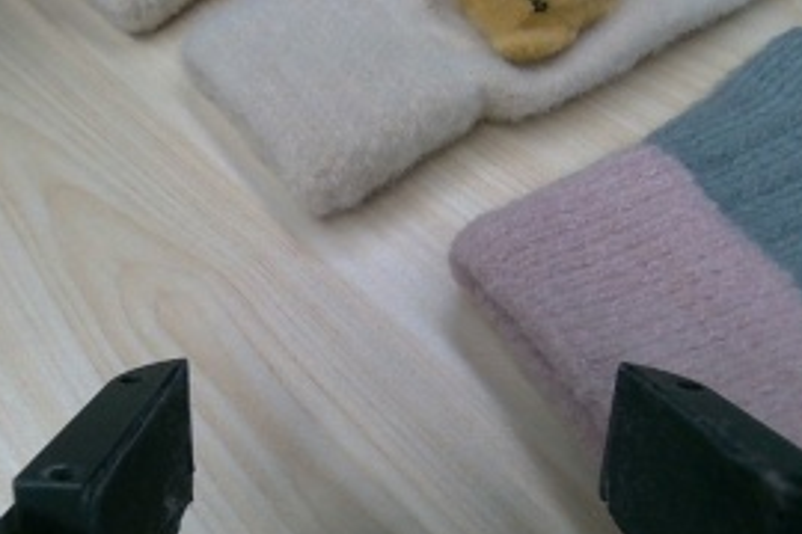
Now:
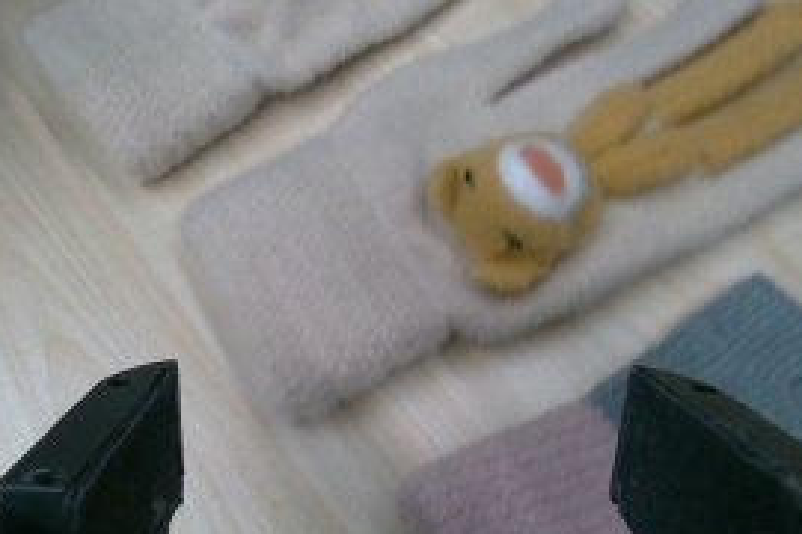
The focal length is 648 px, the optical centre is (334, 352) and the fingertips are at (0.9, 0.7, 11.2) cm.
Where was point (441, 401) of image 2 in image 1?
[477, 188]
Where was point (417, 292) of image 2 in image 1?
[443, 66]
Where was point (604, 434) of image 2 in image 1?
[663, 164]
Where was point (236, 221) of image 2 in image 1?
[242, 32]
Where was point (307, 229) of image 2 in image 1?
[318, 29]
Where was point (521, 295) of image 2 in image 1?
[553, 61]
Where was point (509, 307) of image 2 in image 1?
[543, 73]
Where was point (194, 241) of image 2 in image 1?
[198, 62]
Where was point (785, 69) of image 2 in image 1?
out of view
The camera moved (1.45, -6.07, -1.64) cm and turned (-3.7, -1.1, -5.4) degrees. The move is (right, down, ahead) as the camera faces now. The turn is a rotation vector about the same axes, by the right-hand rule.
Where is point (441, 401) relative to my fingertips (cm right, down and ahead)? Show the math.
In image 1: (477, 188)
Lens distortion: small
Without the rotation = (477, 188) rotated by (3.7, 1.1, 5.4) degrees = (510, 157)
Parallax in y = 157 − 401 = -244 px
Pixels from centre = 157 − 352 = -195 px
Depth = (focal length × move down − pixels from centre × move ahead) ÷ parallax = (648 × (-6.07) − (-195) × (-1.64)) ÷ (-244) = (-3933.36 − 319.8) ÷ (-244) = -4253.16 ÷ (-244) = 17.4 cm
Right of the camera = (x − centre x) × depth ÷ focal length = (441 − 334) × 17.4 ÷ 648 = 2.9 cm
Down from the camera = (y − centre y) × depth ÷ focal length = (401 − 352) × 17.4 ÷ 648 = 1.3 cm
From the fingertips = (right, down, depth) − fingertips = (2.9, 1.3, 17.4) − (0.9, 0.7, 11.2) = (2.0, 0.6, 6.2) cm
If I closed now, would that point be between the fingertips? no
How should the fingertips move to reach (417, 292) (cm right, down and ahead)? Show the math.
In image 1: (443, 66)
Lens distortion: small
Without the rotation = (443, 66) rotated by (3.7, 1.1, 5.4) degrees = (489, 26)
Parallax in y = 26 − 292 = -266 px
Pixels from centre = 26 − 352 = -326 px
Depth = (focal length × move down − pixels from centre × move ahead) ÷ parallax = (648 × (-6.07) − (-326) × (-1.64)) ÷ (-266) = (-3933.36 − 534.64) ÷ (-266) = -4468 ÷ (-266) = 16.8 cm
Right of the camera = (x − centre x) × depth ÷ focal length = (417 − 334) × 16.8 ÷ 648 = 2.2 cm
Down from the camera = (y − centre y) × depth ÷ focal length = (292 − 352) × 16.8 ÷ 648 = -1.6 cm
From the fingertips = (right, down, depth) − fingertips = (2.2, -1.6, 16.8) − (0.9, 0.7, 11.2) = (1.3, -2.3, 5.6) cm
If I closed now, would that point be between the fingertips? no
